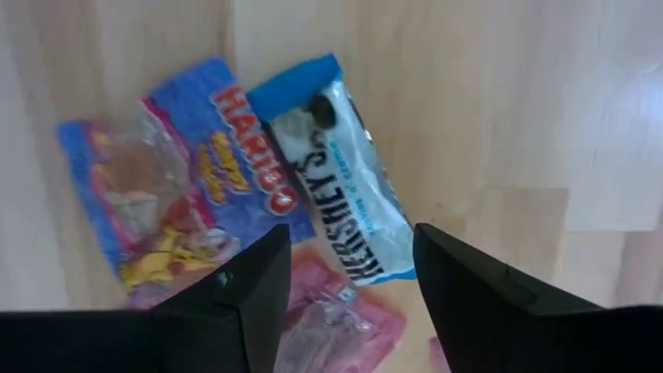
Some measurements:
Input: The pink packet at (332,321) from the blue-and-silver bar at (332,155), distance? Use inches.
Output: 2.8
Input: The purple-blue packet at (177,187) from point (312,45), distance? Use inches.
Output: 2.7
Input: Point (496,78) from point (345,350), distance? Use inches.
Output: 4.9
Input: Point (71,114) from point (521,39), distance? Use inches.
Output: 6.4
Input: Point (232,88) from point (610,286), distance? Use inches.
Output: 7.3
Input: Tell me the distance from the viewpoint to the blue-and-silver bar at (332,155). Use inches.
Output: 4.4
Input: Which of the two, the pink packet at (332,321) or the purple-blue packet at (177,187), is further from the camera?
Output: pink packet
